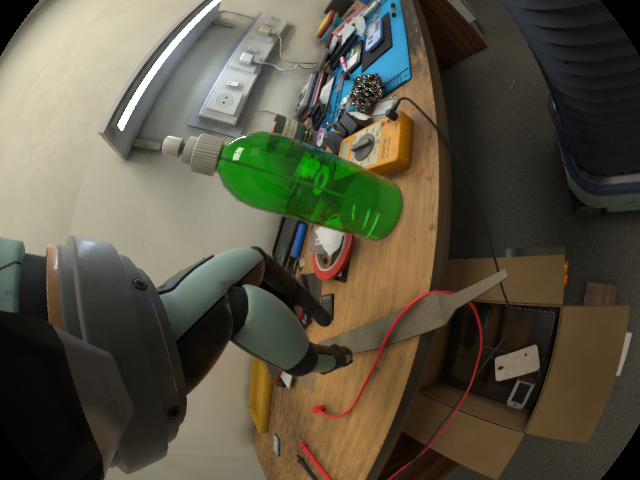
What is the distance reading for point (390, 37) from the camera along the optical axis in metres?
0.274

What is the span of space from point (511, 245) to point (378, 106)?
2.515 ft

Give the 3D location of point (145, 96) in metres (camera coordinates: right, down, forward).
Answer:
(-0.443, -0.364, 0.355)

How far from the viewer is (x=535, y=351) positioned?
0.925ft

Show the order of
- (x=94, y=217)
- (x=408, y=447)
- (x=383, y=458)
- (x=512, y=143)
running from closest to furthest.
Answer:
1. (x=383, y=458)
2. (x=94, y=217)
3. (x=408, y=447)
4. (x=512, y=143)

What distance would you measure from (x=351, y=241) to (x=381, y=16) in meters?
0.551

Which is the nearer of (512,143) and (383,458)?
(383,458)

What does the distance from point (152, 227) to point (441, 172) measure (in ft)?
1.913

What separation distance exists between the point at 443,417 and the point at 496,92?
1.353 meters

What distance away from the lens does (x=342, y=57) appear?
0.443 metres

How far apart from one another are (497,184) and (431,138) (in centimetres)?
83.4

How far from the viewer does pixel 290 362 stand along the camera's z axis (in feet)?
0.261

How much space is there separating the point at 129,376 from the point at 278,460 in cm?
57.4

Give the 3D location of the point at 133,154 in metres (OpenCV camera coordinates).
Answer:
(-0.483, -0.221, 0.403)

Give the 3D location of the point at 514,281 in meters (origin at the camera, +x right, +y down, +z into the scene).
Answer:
(0.412, 0.088, 0.339)

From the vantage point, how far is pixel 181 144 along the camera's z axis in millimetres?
147

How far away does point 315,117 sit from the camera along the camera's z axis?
51.3 centimetres

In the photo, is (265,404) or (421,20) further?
(265,404)

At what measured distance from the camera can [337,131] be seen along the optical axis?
301mm

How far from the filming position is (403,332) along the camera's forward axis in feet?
0.581

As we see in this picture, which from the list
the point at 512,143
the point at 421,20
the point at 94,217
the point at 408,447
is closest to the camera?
the point at 421,20

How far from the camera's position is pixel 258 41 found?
52.0 cm

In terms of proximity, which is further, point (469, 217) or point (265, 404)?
point (469, 217)
